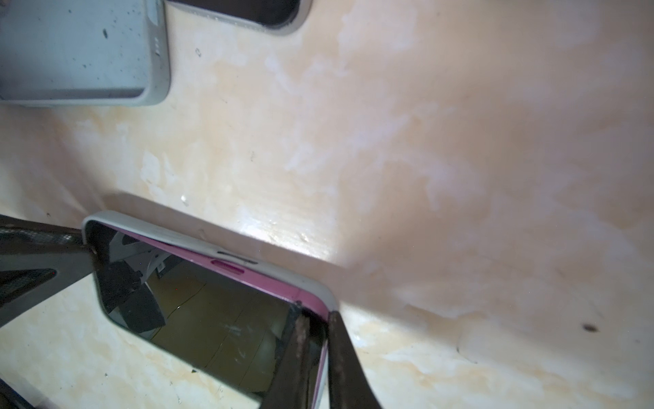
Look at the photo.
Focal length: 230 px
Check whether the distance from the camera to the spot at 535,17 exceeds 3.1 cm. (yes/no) yes
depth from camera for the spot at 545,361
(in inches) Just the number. 3.4
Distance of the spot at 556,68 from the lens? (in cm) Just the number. 6.9
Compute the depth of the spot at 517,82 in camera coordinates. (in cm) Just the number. 7.2
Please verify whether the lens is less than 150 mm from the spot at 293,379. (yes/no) yes
